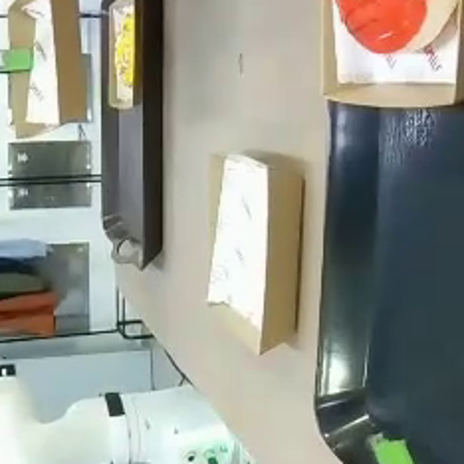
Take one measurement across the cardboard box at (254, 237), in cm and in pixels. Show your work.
True size ≈ 15.3 cm
Edges: (251, 347), (257, 155)
Size in pixels = √((257 − 251)² + (347 − 155)²) = 192 px
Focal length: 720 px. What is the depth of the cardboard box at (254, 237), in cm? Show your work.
Distance from the camera = focal length × true size ÷ size in pixels = 720 × 15.3 ÷ 192 = 57.4 cm
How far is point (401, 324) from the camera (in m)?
0.388
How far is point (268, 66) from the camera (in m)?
0.546
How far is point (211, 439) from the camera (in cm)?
105.6
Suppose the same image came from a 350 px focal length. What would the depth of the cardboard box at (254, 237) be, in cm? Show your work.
Distance from the camera = focal length × true size ÷ size in pixels = 350 × 15.3 ÷ 192 = 27.9 cm
